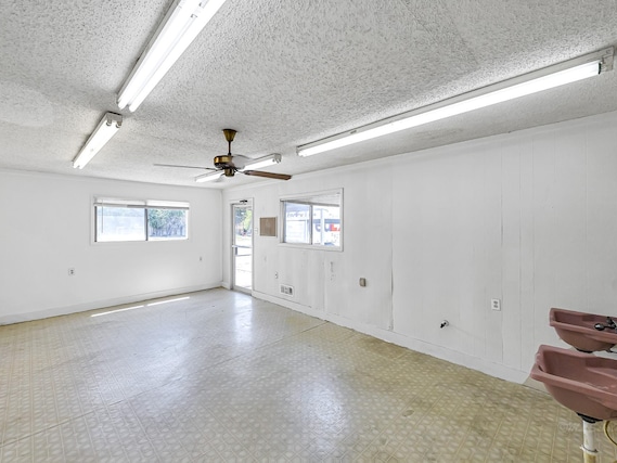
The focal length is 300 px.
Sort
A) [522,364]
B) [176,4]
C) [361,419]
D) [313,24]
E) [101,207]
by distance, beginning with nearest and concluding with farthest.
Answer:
[176,4] < [313,24] < [361,419] < [522,364] < [101,207]

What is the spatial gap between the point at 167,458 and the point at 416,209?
10.7ft

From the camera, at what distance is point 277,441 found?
6.74 feet

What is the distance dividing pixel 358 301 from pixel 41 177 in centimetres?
531

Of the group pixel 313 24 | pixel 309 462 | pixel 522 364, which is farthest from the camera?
pixel 522 364

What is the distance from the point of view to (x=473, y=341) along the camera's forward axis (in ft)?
10.4

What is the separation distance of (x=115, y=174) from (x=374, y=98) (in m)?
4.51

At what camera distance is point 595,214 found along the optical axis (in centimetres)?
249

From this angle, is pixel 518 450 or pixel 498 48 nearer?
pixel 498 48

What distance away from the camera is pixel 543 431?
2.19m

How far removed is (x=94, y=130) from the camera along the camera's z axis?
2.64m

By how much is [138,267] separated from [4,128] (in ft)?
11.8

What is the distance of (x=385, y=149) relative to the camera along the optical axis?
347 centimetres

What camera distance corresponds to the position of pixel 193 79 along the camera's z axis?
177 cm

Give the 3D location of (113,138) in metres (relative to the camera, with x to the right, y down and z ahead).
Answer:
(-1.93, -0.92, 2.93)

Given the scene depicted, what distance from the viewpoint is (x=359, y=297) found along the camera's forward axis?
425cm

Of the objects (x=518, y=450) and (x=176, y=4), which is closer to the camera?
(x=176, y=4)

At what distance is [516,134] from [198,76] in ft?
9.24

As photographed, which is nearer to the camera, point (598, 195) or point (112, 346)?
point (598, 195)

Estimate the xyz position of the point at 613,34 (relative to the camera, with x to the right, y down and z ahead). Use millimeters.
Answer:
(1384, -897, 1402)

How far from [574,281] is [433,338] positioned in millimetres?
1451

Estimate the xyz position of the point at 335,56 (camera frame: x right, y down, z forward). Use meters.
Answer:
(0.14, -0.91, 1.57)

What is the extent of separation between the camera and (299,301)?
513 cm
